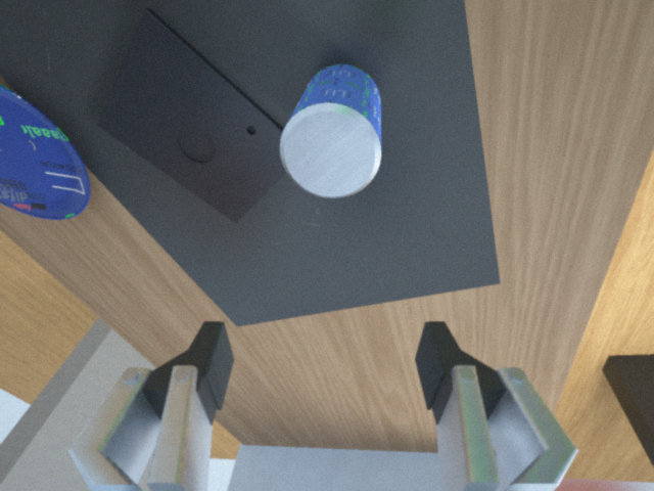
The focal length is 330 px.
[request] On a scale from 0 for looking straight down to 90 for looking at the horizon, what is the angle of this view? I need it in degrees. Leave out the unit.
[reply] 42
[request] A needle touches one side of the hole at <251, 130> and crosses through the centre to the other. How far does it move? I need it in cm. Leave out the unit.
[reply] 1
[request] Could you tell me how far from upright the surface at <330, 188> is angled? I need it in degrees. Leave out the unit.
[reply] 90
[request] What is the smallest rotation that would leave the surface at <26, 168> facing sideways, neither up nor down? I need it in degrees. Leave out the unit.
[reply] 90
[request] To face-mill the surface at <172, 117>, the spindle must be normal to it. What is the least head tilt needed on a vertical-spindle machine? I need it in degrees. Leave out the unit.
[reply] 0
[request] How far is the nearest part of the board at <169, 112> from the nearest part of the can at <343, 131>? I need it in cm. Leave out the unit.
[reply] 2
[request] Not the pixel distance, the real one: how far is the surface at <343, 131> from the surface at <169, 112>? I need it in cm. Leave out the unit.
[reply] 21
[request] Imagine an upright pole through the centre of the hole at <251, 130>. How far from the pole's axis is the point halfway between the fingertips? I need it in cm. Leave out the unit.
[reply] 11
